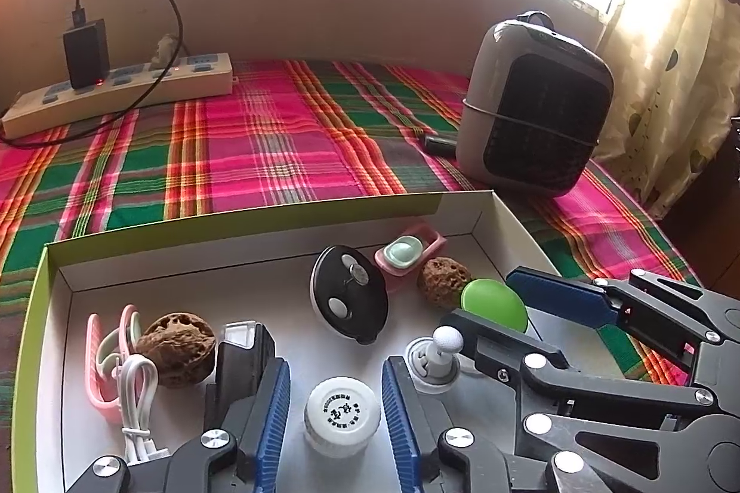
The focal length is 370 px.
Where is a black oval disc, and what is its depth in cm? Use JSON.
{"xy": [348, 295], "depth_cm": 15.7}
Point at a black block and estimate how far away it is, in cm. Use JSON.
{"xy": [243, 353], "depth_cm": 12.4}
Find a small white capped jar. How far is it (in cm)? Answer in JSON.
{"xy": [342, 416], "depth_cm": 12.2}
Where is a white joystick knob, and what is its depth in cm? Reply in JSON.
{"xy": [437, 362], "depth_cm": 14.1}
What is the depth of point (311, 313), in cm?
17.1
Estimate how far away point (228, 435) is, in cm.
8.0
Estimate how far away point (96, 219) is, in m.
0.192
